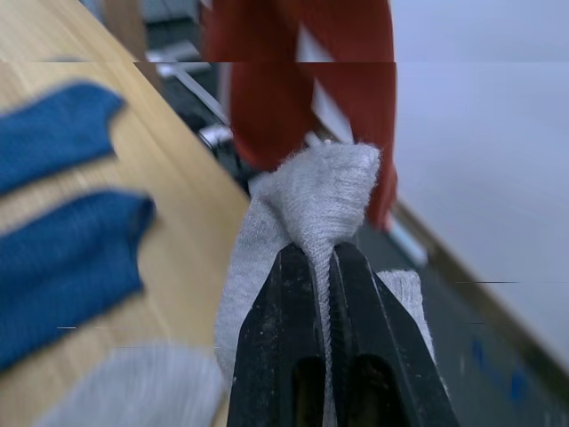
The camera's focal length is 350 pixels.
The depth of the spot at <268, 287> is 7.2cm.
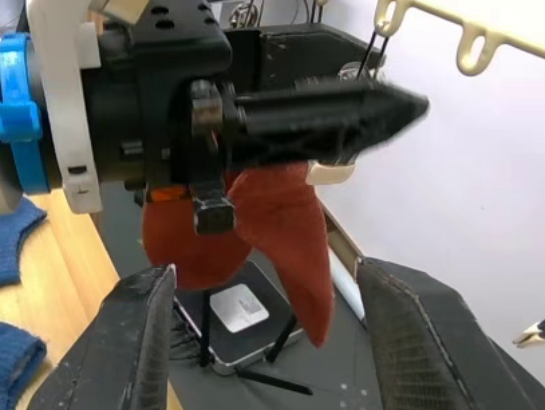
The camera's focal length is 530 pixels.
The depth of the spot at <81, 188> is 15.5cm.
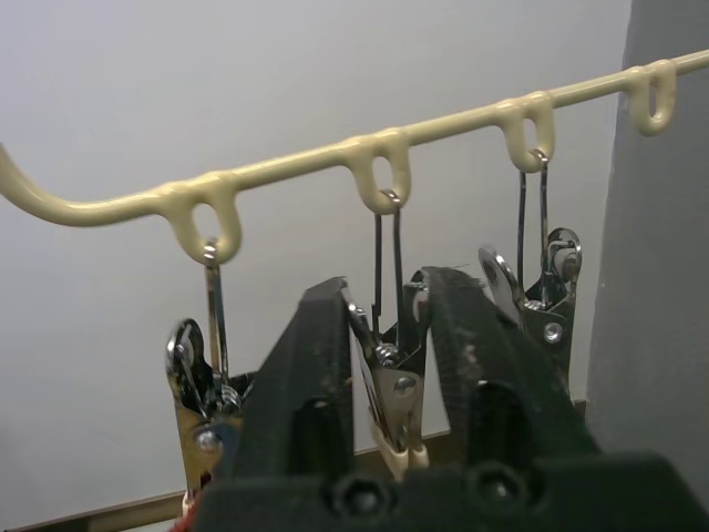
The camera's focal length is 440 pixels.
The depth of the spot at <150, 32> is 62.6cm.
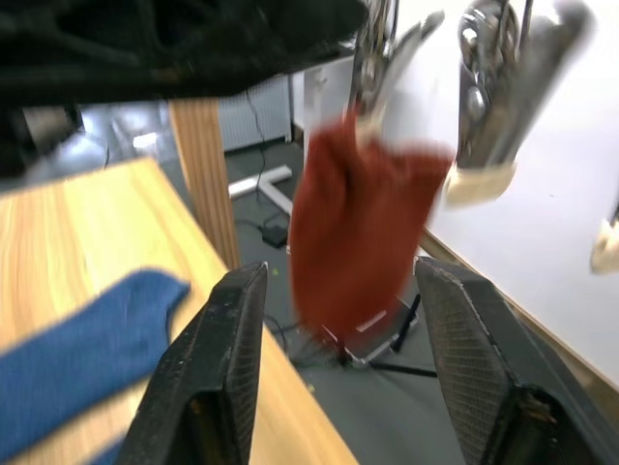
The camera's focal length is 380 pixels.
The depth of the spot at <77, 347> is 27.0cm.
